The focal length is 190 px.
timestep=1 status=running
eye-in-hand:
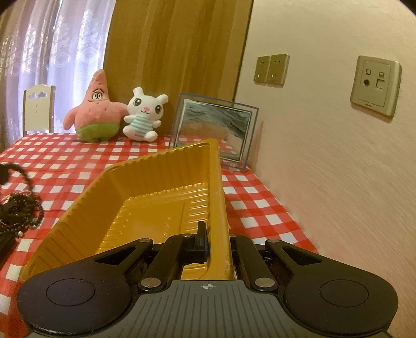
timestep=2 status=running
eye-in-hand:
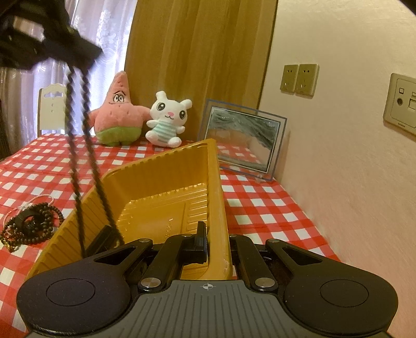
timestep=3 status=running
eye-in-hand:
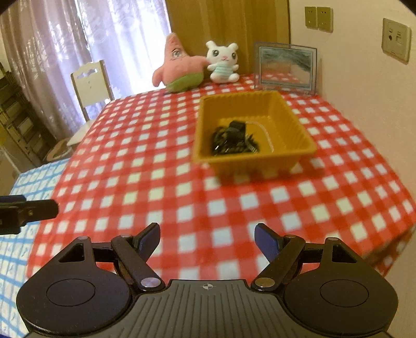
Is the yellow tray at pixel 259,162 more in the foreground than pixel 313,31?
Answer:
yes
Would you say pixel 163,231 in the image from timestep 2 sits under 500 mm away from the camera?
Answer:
yes
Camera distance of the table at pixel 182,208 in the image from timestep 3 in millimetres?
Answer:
around 325 mm
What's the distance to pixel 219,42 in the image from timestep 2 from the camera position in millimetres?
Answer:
around 548 mm
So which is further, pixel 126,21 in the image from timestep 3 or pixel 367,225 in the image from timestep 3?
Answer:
pixel 126,21 in the image from timestep 3
